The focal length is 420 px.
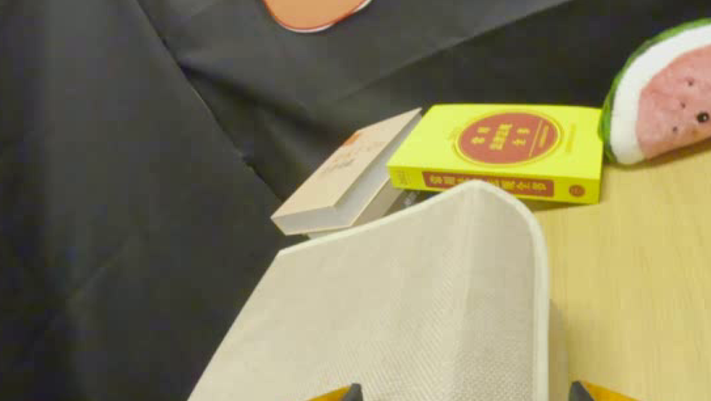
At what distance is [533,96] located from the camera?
2.278 ft

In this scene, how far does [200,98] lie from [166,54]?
0.167m

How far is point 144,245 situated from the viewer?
86.2 cm

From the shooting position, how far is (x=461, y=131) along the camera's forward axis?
54.9cm

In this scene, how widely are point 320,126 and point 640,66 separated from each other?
2.221 feet

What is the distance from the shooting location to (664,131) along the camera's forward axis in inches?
14.54

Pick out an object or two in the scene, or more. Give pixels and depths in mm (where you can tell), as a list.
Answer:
- pale book [346, 174]: 606 mm
- watermelon plush [709, 84]: 317 mm
- yellow book [500, 152]: 486 mm
- beige fabric storage box [424, 351]

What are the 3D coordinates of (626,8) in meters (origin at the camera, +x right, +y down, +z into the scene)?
(0.422, -0.378, 0.524)

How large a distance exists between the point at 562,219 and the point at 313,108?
0.624 m

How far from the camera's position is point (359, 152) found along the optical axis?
0.668 meters

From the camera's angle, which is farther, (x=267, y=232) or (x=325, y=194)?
(x=267, y=232)

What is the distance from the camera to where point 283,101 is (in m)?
0.920

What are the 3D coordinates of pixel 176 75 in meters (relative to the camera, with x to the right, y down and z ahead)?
(-0.465, -0.339, 0.933)

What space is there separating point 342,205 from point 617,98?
1.231ft

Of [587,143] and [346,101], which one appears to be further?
[346,101]

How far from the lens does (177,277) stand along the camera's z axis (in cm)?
90.0

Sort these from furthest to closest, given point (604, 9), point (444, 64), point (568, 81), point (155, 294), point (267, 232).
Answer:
point (267, 232), point (155, 294), point (444, 64), point (568, 81), point (604, 9)

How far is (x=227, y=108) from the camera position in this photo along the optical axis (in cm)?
97.8
